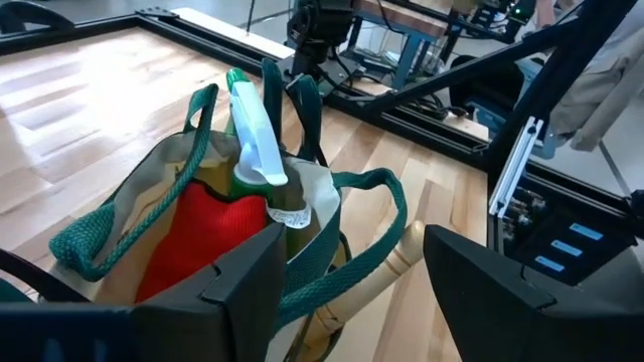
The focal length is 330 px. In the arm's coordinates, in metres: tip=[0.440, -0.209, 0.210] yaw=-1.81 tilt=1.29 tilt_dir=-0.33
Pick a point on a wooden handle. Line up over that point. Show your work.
Wooden handle: pixel (334, 313)
Going straight down, the gripper lands at: (319, 305)
Gap right in the picture ≈ 0.022 m
Gap up in the picture ≈ 0.024 m (as if seen from straight overhead; perspective puts the point's pixel below the landing spot)
Picture right, in the arm's axes = (cos(yaw), sin(yaw)) = (cos(-1.81), sin(-1.81)) = (-0.237, -0.972)
Picture up, in the arm's axes = (-sin(yaw), cos(yaw)) = (0.972, -0.237)
Move = gap right × picture right + gap up × picture up = 0.022 × (-0.237, -0.972) + 0.024 × (0.972, -0.237) = (0.018, -0.027) m
Goal = tip + move = (0.440, -0.209) + (0.018, -0.027) = (0.458, -0.236) m
Distance to move = √(0.018² + (-0.027)²) = 0.032 m
Lined up to begin with (within 0.02 m)? 0.032 ≥ 0.02, so no
